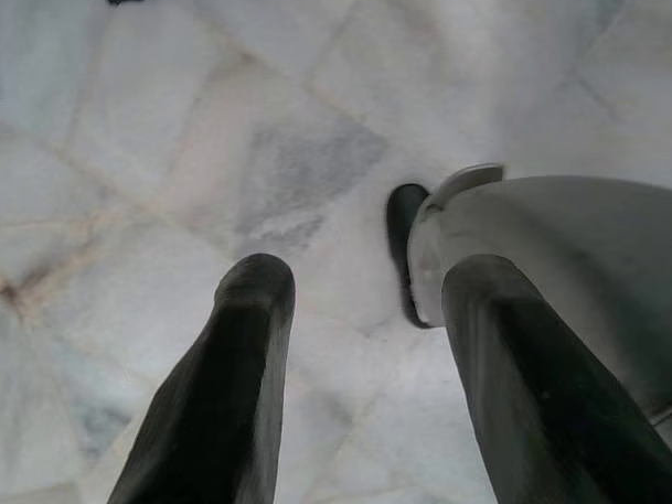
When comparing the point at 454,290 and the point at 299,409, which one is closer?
the point at 454,290

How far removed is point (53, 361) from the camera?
2.057 feet

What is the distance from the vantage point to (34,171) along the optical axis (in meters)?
0.59

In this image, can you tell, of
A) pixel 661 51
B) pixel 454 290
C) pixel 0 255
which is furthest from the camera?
pixel 0 255

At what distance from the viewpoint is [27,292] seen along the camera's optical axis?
61.4 cm

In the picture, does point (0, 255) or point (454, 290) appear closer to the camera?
point (454, 290)

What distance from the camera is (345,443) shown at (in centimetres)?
62.4

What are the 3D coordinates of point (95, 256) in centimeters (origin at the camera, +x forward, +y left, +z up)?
(60.2, 32.9, -0.6)

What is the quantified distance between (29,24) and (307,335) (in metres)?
0.53

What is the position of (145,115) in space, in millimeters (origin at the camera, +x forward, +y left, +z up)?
(569, 245, 176)

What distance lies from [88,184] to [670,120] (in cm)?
74.7

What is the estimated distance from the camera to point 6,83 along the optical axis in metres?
0.57

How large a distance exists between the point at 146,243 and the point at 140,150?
0.12 meters

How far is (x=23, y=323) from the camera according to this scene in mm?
620

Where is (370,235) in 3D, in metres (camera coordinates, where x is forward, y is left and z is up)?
(0.582, -0.045, 0.021)

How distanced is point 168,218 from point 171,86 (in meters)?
0.17

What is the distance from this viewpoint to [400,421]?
61.6 cm

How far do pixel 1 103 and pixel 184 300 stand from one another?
0.35 m

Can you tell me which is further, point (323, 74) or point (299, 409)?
point (299, 409)

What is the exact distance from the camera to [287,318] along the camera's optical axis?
94 millimetres

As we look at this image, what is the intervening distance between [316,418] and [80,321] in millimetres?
359

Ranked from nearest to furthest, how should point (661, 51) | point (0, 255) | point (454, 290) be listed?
1. point (454, 290)
2. point (661, 51)
3. point (0, 255)

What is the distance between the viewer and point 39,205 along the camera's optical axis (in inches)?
23.36
